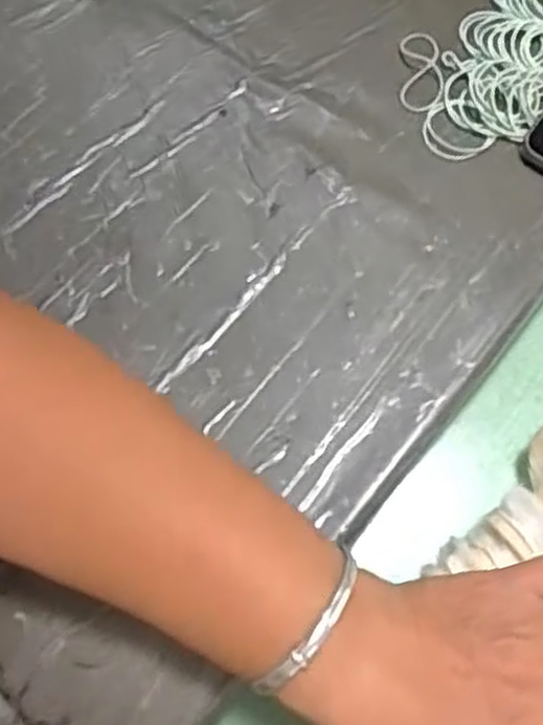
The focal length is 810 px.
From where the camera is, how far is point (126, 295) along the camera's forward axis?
443mm

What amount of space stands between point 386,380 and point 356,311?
41mm

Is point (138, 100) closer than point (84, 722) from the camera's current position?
No

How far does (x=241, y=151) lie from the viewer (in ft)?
1.539

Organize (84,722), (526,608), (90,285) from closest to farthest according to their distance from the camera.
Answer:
(526,608) → (84,722) → (90,285)

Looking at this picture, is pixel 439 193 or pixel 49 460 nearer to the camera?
pixel 49 460

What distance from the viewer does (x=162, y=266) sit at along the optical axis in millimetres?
445

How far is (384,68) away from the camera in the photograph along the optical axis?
47.5 cm

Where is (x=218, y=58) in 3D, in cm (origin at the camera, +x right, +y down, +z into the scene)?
(-3.3, -19.0, 48.9)

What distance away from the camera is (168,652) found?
38.3 centimetres

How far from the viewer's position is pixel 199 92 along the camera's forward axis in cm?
48.2

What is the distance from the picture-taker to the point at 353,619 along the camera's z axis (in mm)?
305

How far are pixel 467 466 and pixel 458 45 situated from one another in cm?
25.5

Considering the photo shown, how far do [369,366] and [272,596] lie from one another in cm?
15.2

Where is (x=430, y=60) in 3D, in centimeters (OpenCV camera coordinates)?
(9.8, -18.5, 47.2)

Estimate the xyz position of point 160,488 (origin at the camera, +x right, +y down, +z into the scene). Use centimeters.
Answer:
(-3.8, 4.3, 30.0)

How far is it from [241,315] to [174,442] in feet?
0.442

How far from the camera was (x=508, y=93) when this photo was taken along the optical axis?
45.5 centimetres

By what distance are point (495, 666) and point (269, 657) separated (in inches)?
3.25

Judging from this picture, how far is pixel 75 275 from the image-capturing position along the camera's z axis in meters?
0.448

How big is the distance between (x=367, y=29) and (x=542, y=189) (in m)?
0.152

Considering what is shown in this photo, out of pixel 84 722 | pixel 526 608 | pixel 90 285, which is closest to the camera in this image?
pixel 526 608

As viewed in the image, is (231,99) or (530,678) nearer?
(530,678)
